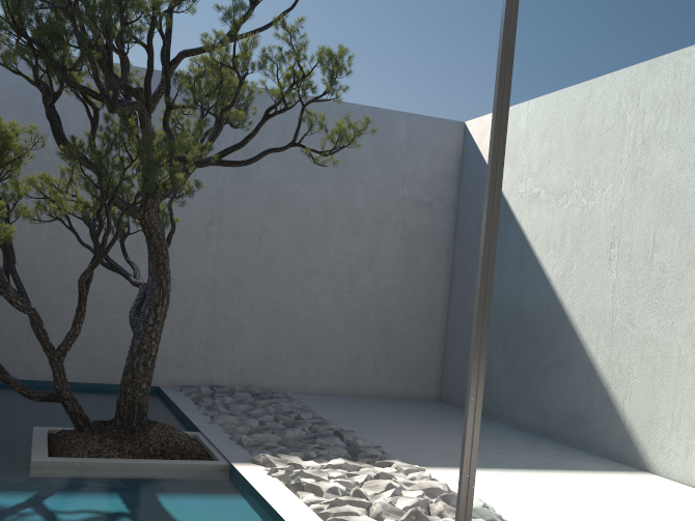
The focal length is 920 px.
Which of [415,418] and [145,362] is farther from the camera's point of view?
[415,418]

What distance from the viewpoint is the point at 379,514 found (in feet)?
13.0

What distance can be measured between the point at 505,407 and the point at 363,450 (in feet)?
9.75

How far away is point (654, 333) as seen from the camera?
280 centimetres

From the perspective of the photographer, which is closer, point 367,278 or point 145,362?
point 145,362

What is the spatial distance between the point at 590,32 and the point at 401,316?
6223mm

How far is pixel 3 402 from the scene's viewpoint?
6.74m

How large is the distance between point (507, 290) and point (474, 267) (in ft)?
19.3

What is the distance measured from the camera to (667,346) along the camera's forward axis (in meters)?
2.81

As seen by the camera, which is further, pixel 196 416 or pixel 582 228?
pixel 196 416

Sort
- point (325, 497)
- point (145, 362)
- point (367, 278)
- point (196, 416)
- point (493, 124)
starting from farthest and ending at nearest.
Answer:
point (367, 278) → point (196, 416) → point (145, 362) → point (325, 497) → point (493, 124)

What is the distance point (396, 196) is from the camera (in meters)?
8.81

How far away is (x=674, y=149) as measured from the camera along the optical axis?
2.82 metres

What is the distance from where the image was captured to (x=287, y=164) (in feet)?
27.8

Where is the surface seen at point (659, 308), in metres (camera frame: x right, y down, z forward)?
(0.97, 0.15, 2.80)

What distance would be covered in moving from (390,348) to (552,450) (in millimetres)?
6109

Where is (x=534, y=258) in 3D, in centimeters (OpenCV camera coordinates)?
(55, -1, 267)

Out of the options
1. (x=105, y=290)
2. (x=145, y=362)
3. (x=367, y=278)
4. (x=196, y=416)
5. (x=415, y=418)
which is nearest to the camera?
(x=145, y=362)

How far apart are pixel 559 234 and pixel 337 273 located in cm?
598

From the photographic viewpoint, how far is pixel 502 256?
8.65 ft

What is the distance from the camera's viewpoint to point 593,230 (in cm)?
273

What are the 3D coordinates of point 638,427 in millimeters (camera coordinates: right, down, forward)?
(898, 515, 2778)

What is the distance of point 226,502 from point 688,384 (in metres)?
2.28
